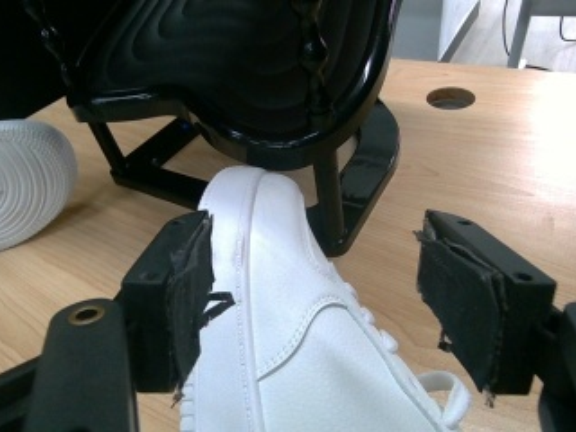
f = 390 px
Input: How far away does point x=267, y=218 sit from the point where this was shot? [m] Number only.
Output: 0.184
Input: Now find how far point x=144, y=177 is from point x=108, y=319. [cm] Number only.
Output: 35.1
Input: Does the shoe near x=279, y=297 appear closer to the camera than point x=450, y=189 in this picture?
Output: yes
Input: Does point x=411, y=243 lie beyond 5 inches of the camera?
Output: yes
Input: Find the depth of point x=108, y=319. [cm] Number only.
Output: 6.6
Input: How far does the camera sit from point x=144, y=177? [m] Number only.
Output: 0.392
